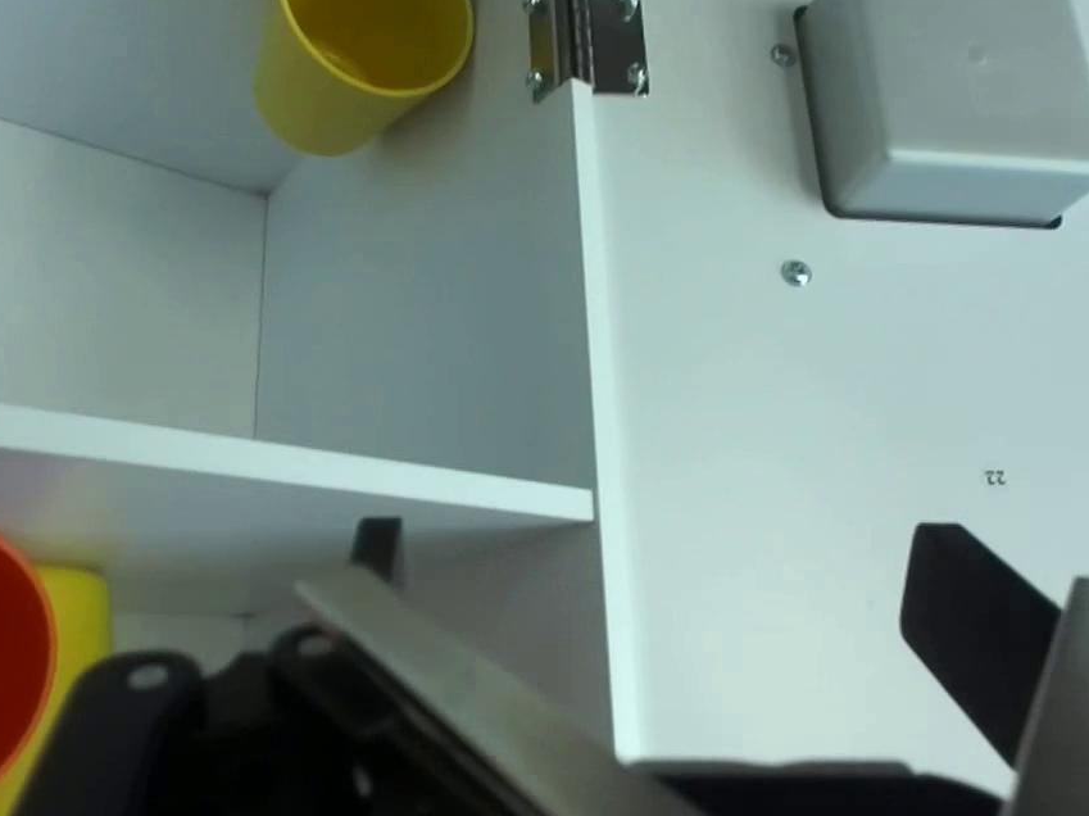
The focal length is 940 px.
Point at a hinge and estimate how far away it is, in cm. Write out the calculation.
Location: (586, 39)
Edges: (529, 37), (641, 28)
Size in the image = √((641 - 529)² + (37 - 28)²) = 112 px
Real size ≈ 3.9 cm
Distance = focal length · real size / size in the image = 940 · 3.9 / 112 = 32.7 cm
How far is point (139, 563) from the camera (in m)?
0.316
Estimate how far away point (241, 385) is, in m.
0.520
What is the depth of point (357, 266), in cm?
43.1
